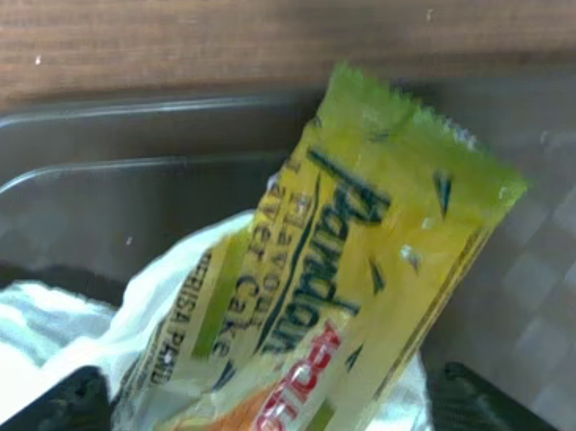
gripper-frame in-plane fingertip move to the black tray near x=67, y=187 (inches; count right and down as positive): -2.2, -0.5
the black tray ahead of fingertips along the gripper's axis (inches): 2.5
